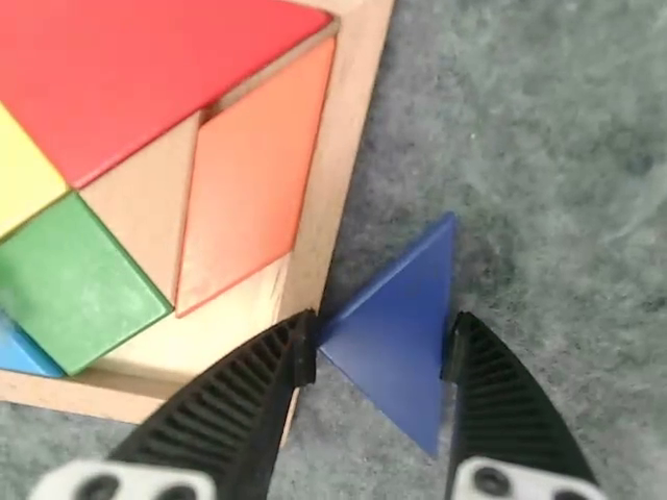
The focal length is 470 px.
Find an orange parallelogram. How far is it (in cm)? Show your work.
Pixel: (256, 176)
Edges: (194, 164), (305, 187)
Apparent size = √((305 - 194)² + (187 - 164)²) = 113 px
Actual size ≈ 2.6 cm
Depth = focal length · actual size / apparent size = 470 · 2.6 / 113 = 10.8 cm
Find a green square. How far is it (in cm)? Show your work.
Pixel: (74, 280)
Edges: (28, 222), (112, 348)
Apparent size = √((112 - 28)² + (348 - 222)²) = 151 px
Actual size ≈ 3.7 cm
Depth = focal length · actual size / apparent size = 470 · 3.7 / 151 = 11.5 cm
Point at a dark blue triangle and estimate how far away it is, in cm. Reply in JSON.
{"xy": [401, 343], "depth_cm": 11.5}
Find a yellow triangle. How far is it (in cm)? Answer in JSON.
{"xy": [25, 172], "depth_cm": 11.1}
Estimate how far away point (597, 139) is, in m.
0.105
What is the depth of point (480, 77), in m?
0.103
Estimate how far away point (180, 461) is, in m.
0.078
